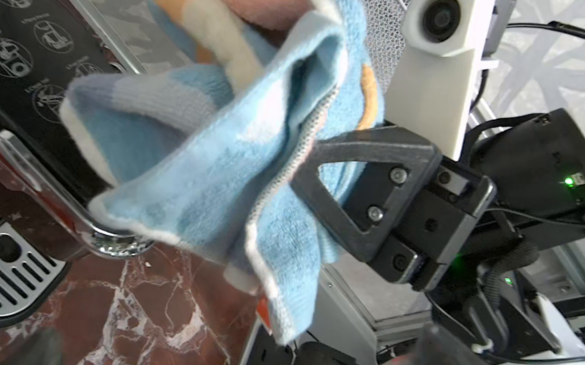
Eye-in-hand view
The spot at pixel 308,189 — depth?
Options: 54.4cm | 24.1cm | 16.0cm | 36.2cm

16.0cm

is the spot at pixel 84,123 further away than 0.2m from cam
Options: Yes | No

No

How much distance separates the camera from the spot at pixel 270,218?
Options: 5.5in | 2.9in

5.5in

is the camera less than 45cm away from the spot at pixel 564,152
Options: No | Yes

Yes

